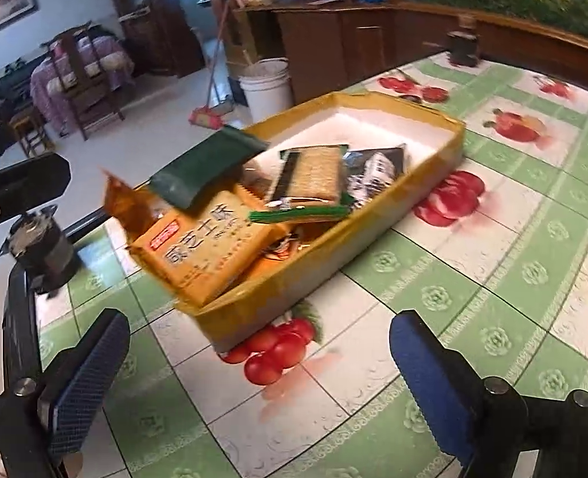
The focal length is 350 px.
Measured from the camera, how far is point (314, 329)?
0.222m

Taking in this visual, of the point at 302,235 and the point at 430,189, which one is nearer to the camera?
the point at 302,235

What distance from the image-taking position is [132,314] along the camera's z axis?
0.248 metres

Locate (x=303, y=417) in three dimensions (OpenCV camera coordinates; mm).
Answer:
(7, 100, 180)

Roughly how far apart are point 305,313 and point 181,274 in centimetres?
8.7

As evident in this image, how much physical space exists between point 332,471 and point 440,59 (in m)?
0.641

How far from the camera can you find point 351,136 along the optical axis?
1.254 ft

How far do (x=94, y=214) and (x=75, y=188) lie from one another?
6.789ft

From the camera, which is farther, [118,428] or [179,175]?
[179,175]

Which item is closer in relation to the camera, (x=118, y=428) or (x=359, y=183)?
(x=118, y=428)

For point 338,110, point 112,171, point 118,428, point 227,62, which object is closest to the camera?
point 118,428

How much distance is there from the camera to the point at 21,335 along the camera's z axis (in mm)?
231

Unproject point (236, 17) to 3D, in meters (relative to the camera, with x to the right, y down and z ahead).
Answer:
(-0.328, -1.363, 1.848)

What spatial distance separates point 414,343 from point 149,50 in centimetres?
444.1

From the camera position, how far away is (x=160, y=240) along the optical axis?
0.769 ft

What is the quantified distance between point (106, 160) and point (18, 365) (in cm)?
239.0

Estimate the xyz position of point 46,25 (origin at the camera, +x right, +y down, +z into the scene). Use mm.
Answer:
(-3270, -2847, 3205)

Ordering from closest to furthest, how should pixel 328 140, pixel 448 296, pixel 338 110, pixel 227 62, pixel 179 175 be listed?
pixel 448 296 < pixel 179 175 < pixel 328 140 < pixel 338 110 < pixel 227 62

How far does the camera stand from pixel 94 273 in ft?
0.940

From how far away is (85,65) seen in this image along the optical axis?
7.706 feet

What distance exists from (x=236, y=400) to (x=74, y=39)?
3128mm

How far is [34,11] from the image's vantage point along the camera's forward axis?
300.5 centimetres

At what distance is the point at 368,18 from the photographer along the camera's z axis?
1257 millimetres
